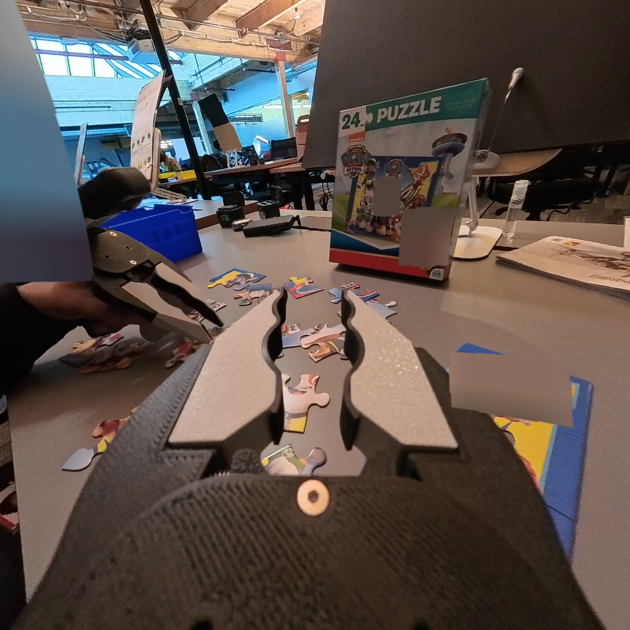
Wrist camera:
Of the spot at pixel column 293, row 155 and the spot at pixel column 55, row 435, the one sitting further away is the spot at pixel column 293, row 155.
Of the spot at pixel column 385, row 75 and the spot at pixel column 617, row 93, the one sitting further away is the spot at pixel column 385, row 75.
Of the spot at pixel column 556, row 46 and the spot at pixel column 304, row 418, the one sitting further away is the spot at pixel column 556, row 46.
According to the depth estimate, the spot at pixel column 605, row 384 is 199 mm from the camera.
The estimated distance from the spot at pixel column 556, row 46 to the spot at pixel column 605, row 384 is 345 mm.
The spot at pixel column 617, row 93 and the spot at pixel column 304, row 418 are 423 mm apart.
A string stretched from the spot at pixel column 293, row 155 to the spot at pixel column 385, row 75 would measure 2977 mm.
